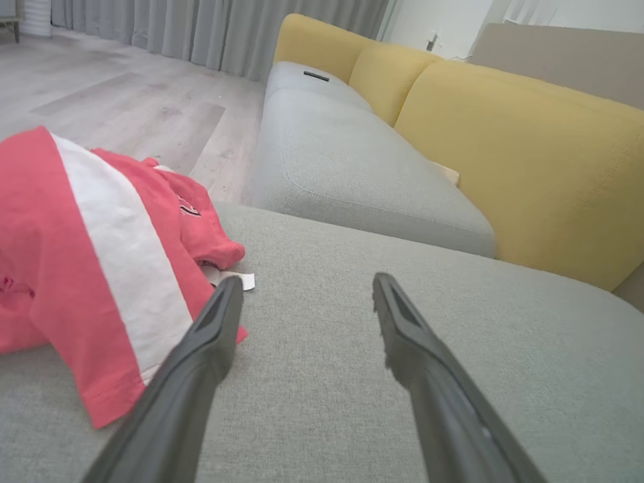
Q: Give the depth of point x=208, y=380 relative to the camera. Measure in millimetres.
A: 73mm.
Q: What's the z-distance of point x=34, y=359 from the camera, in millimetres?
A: 191mm.
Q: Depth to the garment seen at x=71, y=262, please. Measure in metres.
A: 0.177m.
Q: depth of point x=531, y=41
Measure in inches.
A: 53.5in.
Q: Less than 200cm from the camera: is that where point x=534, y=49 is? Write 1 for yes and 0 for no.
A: 1
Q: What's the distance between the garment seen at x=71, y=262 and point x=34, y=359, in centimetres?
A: 7.7cm.
